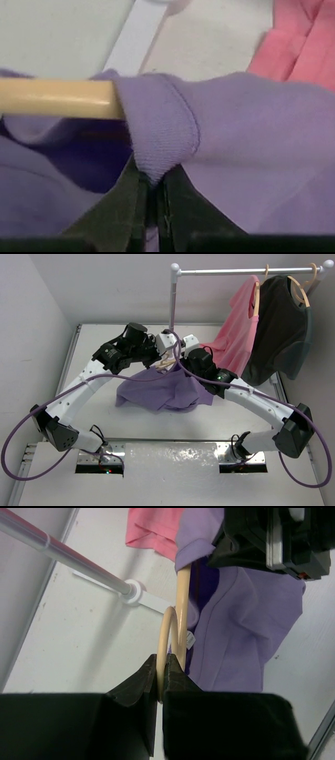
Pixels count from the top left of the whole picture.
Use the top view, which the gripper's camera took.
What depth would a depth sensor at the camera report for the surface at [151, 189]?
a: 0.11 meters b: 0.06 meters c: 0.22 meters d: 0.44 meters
a: 0.11 meters
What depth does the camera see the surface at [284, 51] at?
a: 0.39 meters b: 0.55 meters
a: 0.39 meters
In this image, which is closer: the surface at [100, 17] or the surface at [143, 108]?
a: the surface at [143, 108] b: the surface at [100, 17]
a: the surface at [143, 108]
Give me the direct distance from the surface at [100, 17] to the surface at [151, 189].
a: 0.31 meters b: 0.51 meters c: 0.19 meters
a: 0.31 meters
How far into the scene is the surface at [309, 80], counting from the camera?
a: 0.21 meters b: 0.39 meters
b: 0.39 meters
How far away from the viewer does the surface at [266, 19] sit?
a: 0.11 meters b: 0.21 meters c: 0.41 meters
c: 0.41 meters
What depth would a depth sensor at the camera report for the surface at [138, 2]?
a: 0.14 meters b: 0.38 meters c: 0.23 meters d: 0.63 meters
b: 0.38 meters
